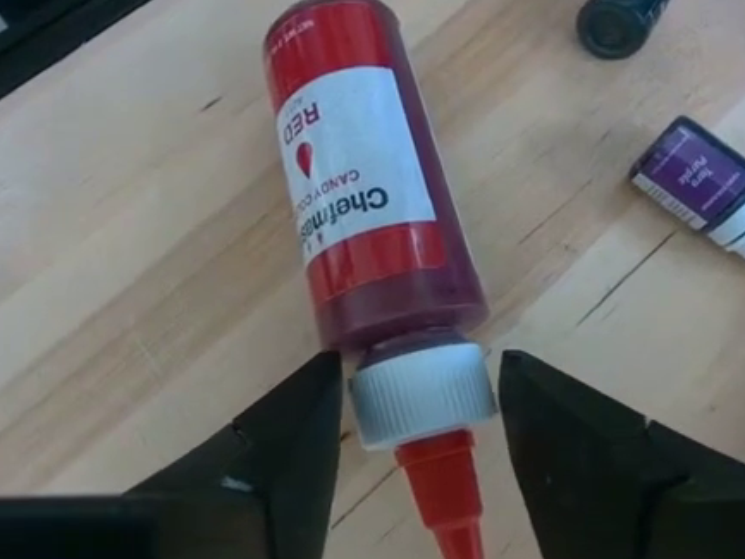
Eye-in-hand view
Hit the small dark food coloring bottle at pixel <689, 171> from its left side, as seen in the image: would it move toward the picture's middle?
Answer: No.
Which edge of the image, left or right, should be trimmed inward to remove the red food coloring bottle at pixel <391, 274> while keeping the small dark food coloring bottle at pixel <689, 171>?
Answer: Left.
